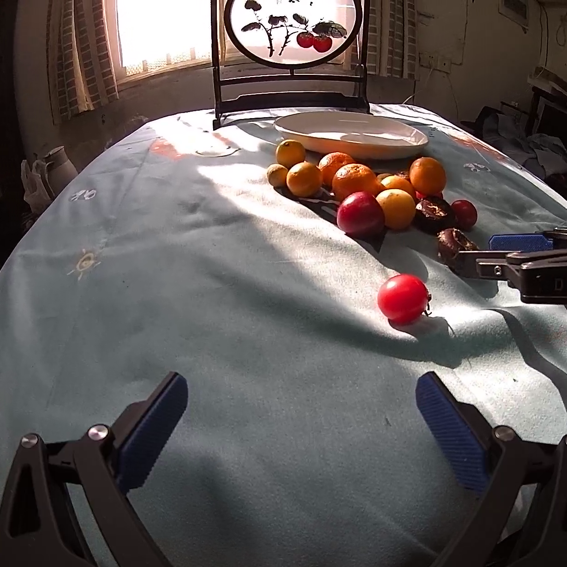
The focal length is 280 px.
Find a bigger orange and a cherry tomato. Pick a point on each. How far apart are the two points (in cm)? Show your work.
Bigger orange: at (353, 177), depth ~ 24.9 cm
Cherry tomato: at (404, 296), depth ~ 15.8 cm
Gap in the image plane ~ 11.1 cm
Depth gap = 24.9 - 15.8 = 9.1 cm
Distance = sqrt(gap in the image plane**2 + depth gap**2) = sqrt(11.1**2 + 9.1**2) = 14.4 cm
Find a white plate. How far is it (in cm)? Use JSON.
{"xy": [363, 136], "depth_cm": 45.0}
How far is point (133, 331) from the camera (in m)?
0.163
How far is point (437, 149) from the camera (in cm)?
41.5
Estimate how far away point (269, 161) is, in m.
0.354
